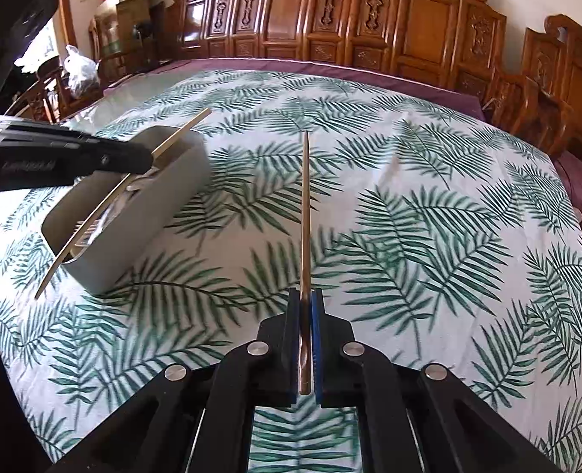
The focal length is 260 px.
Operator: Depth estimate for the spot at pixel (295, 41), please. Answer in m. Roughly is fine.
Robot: I'd say 1.07 meters.
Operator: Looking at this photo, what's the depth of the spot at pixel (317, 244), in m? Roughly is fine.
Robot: About 0.24 meters.
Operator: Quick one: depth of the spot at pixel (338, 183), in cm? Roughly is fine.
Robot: I'd say 29 centimeters.
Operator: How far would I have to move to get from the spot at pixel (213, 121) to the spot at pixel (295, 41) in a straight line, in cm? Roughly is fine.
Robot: It comes to 103 centimeters.
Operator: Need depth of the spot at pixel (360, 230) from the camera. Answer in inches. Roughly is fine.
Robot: The camera is 10 inches from the spot at pixel (360, 230).
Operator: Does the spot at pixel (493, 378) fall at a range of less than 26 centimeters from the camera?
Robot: Yes.
